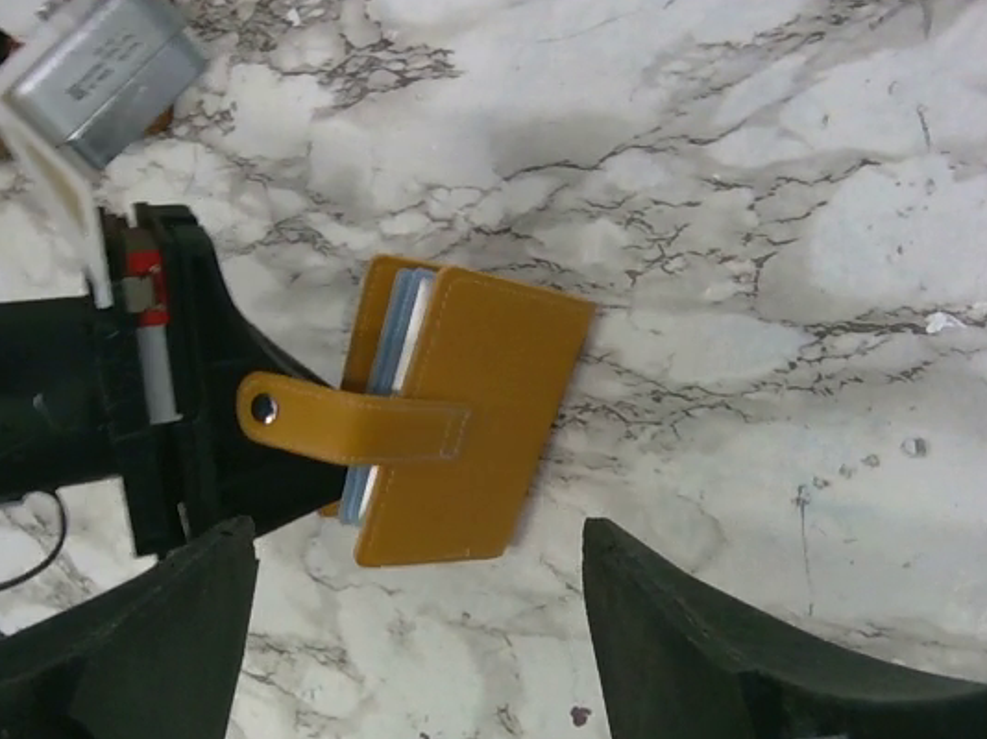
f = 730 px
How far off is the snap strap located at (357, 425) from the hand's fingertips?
70 mm.
